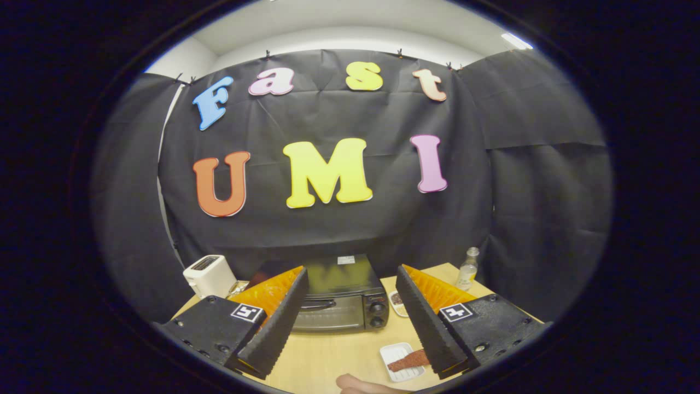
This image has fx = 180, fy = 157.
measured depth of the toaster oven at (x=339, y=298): 30.5 cm
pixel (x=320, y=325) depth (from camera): 33.2 cm
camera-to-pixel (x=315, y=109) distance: 68.2 cm
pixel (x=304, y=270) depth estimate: 13.4 cm
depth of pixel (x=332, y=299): 30.2 cm
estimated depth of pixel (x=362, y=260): 48.7 cm
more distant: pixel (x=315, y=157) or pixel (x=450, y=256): Pixel (x=450, y=256)
